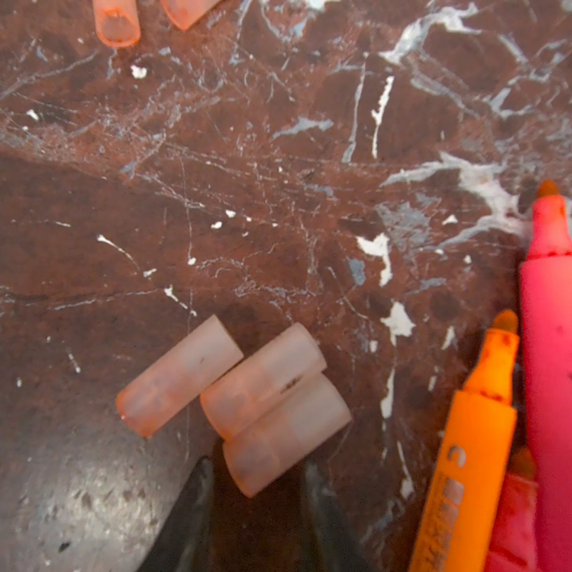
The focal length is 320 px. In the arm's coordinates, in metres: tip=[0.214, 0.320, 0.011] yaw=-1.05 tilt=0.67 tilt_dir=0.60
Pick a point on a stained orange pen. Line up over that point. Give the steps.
Stained orange pen: at (474, 436)
Going straight down, the gripper lands at: (248, 472)
Error right in the picture ~ 0.062 m
Error up in the picture ~ 0.011 m
Picture right, in the arm's axes = (cos(yaw), sin(yaw)) = (cos(-1.05), sin(-1.05)) = (0.498, -0.867)
Picture up, in the arm's axes = (-sin(yaw), cos(yaw)) = (0.867, 0.498)
Move = error right * picture right + error up * picture up = 0.062 * (0.498, -0.867) + 0.011 * (0.867, 0.498) = (0.040, -0.048) m
New position = tip + move = (0.214, 0.320) + (0.040, -0.048) = (0.254, 0.272) m
Length of the move = sqrt(0.040**2 + (-0.048)**2) = 0.062 m
Lined up before moving (within 0.02 m)? 0.062 >= 0.02, so no
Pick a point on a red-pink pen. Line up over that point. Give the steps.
Red-pink pen: at (559, 371)
Going straight down, the gripper lands at: (248, 472)
Error right in the picture ~ 0.087 m
Error up in the picture ~ 0.027 m
Picture right, in the arm's axes = (cos(yaw), sin(yaw)) = (cos(-1.05), sin(-1.05)) = (0.498, -0.867)
Picture up, in the arm's axes = (-sin(yaw), cos(yaw)) = (0.867, 0.498)
Move = error right * picture right + error up * picture up = 0.087 * (0.498, -0.867) + 0.027 * (0.867, 0.498) = (0.067, -0.062) m
New position = tip + move = (0.214, 0.320) + (0.067, -0.062) = (0.281, 0.258) m
Length of the move = sqrt(0.067**2 + (-0.062)**2) = 0.091 m
Lined up before moving (within 0.02 m)? 0.091 >= 0.02, so no
